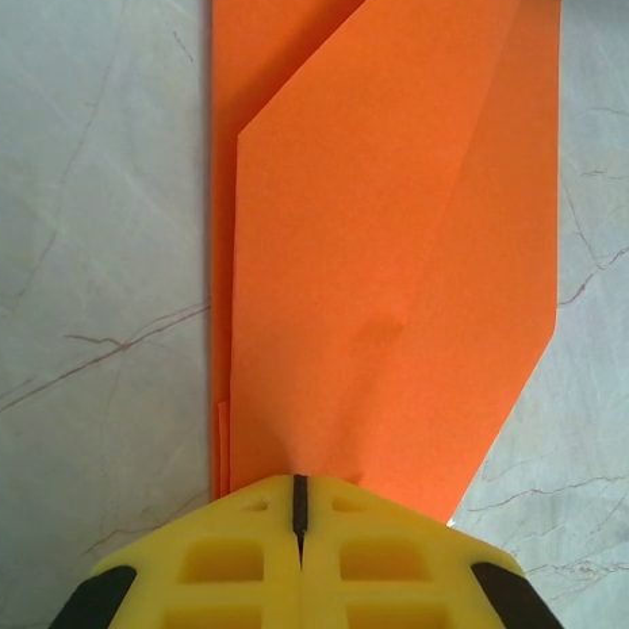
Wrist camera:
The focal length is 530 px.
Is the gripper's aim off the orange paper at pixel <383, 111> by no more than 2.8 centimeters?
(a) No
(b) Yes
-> a
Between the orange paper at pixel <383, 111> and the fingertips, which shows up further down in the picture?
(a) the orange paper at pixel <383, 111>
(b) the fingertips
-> b
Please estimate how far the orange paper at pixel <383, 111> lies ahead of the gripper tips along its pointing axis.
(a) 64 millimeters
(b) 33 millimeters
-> b
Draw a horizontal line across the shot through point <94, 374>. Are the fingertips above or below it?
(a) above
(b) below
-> b
